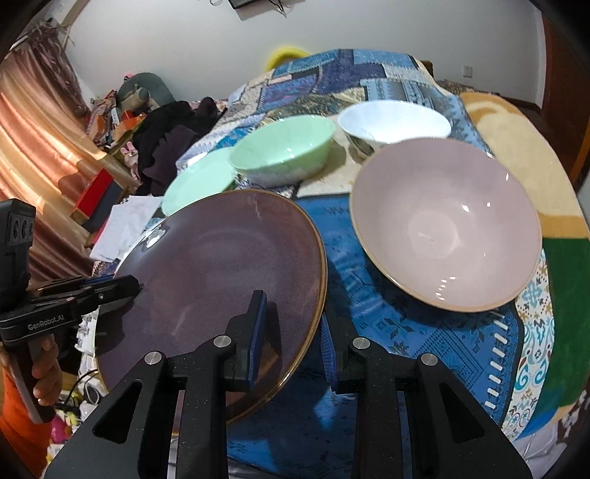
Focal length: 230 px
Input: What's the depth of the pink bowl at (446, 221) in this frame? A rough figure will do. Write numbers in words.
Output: Seventeen centimetres.
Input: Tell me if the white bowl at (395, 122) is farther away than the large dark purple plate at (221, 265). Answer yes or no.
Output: Yes.
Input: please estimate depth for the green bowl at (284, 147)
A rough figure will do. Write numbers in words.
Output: Thirty-two centimetres.
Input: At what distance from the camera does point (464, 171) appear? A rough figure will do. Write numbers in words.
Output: Fifteen centimetres.
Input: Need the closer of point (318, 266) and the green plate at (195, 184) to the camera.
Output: Point (318, 266).
